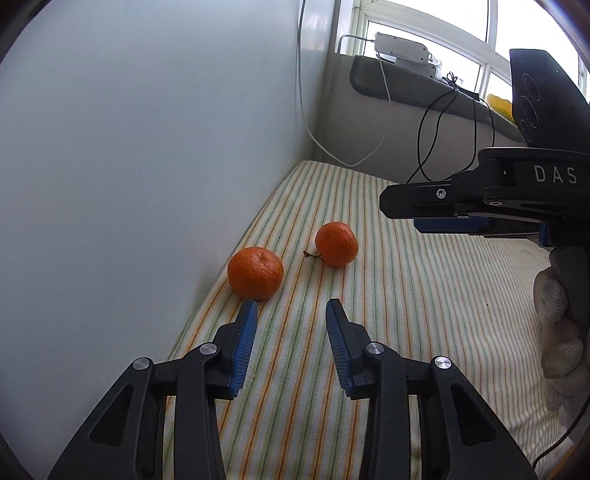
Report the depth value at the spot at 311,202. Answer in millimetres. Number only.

254

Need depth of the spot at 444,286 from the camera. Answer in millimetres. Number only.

183

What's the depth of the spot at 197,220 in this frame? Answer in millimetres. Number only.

126

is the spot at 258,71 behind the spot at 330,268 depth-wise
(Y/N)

N

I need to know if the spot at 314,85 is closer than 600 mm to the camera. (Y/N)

Y

